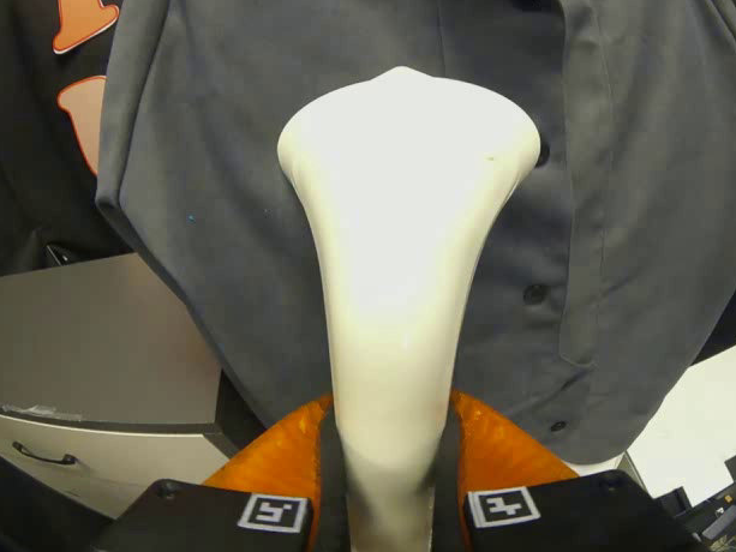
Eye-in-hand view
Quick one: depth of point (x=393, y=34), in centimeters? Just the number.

14.7

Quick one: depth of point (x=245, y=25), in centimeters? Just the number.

13.8

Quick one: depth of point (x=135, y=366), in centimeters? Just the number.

28.8

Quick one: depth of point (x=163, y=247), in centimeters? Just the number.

16.8

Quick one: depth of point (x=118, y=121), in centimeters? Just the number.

13.5

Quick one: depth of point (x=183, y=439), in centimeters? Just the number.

24.1

